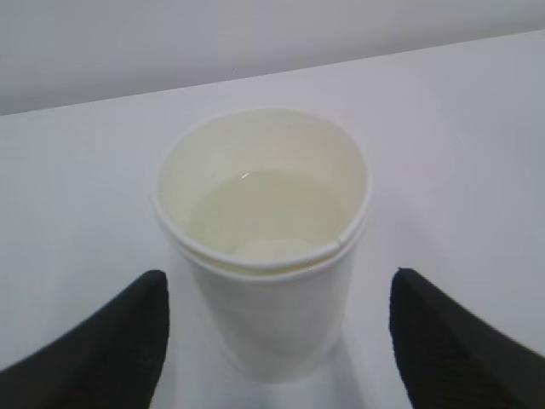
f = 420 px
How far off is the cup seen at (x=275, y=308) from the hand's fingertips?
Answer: 0.8 cm.
